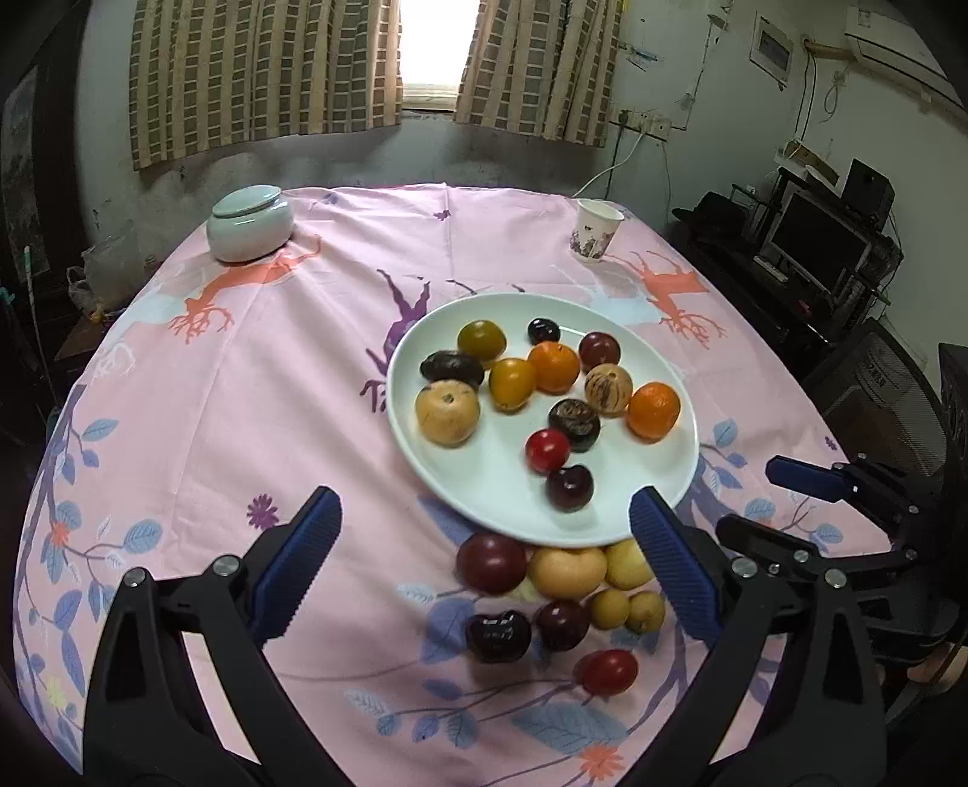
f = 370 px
**To crop the patterned paper cup out of the photo while keeping the dark purple wrinkled fruit located at 495,637, which edge should you trim from: bottom or top?**
top

**If a claw at its widest opening fit the dark purple wrinkled fruit located at 495,637 with no room to spare, could it pick up the white jar?**
no

**If you widened the canvas to add room next to the red tomato located at 546,449 on the side away from the white jar, which edge would you extend, right or left?**
right

**Would recording the width of the white jar in place of the width of the red tomato located at 546,449 overestimate or underestimate the true width of the red tomato located at 546,449?**
overestimate

**Sharing only one half of the picture, left or right, which half would mostly show the white jar?**
left

**Which would be harder to squeeze onto a nearly full shelf, the dark purple wrinkled fruit located at 495,637 or the patterned paper cup?**
the patterned paper cup

